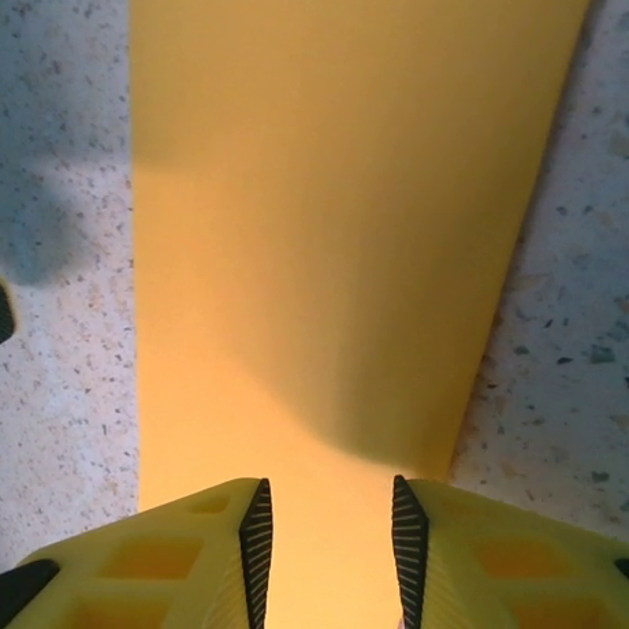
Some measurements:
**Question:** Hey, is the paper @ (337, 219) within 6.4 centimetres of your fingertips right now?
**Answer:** Yes

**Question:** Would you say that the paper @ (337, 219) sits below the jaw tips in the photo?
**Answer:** No

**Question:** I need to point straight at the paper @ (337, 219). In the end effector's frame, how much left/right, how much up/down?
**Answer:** Right 0.1 centimetres, up 4.3 centimetres

